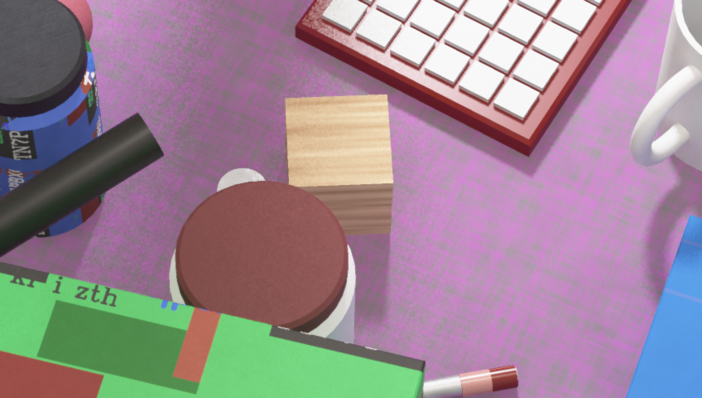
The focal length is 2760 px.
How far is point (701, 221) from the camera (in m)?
1.27
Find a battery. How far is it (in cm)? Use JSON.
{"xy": [472, 383], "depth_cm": 124.5}
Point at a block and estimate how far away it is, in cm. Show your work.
Location: (343, 157)
Opposite edges: (286, 167), (391, 163)
Size in pixels = √((391 − 286)² + (167 − 163)²) = 105 px
Real size ≈ 4.8 cm
Distance from the camera = focal length × real size ÷ size in pixels = 2760 × 4.8 ÷ 105 = 126.2 cm
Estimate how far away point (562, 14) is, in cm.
133.6
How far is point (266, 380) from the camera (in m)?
1.03
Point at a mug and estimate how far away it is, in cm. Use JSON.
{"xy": [675, 95], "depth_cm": 124.2}
